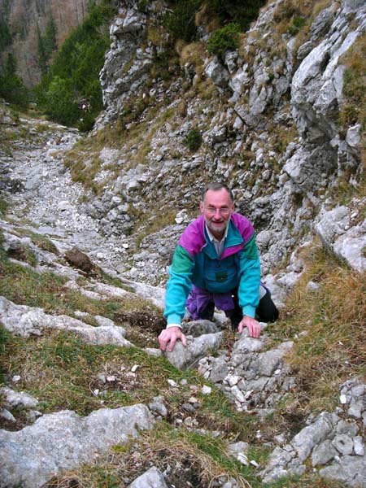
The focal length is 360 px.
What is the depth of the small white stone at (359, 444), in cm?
285.3
